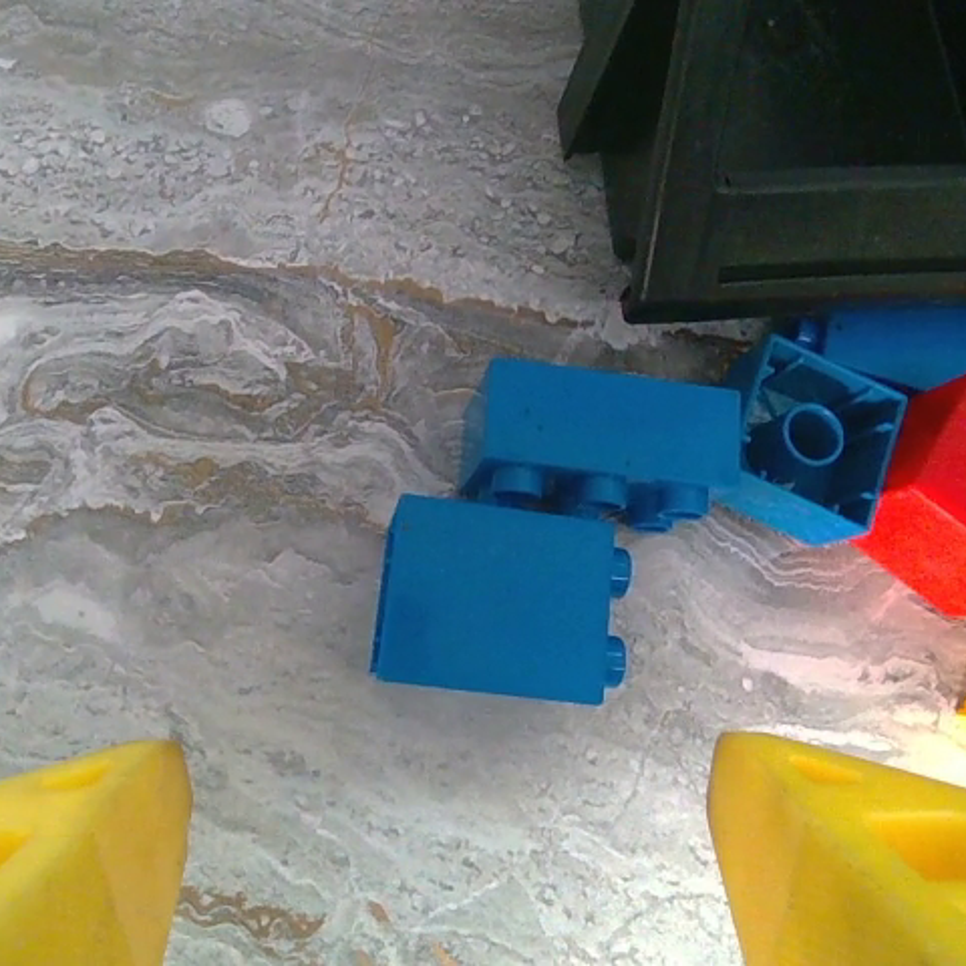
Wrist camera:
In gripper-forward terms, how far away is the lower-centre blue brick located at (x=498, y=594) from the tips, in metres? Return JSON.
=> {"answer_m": 0.045}
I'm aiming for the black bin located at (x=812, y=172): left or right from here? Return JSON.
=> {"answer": "right"}
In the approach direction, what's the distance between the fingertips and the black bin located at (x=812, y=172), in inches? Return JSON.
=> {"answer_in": 3.5}
